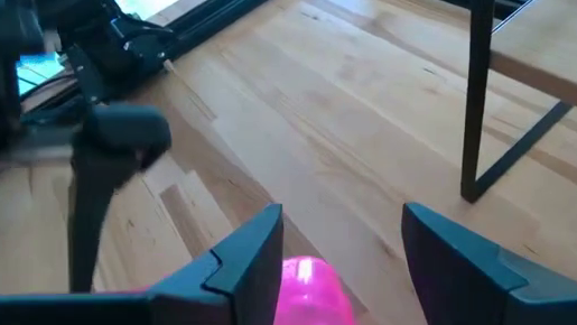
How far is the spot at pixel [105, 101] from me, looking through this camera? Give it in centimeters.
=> 50 cm.
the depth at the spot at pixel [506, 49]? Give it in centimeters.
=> 16 cm.
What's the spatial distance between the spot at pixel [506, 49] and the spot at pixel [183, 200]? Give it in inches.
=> 12 in.
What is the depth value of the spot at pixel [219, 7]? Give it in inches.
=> 23 in.
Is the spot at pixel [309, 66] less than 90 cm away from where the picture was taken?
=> Yep.
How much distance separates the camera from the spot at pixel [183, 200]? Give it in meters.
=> 0.37 m.
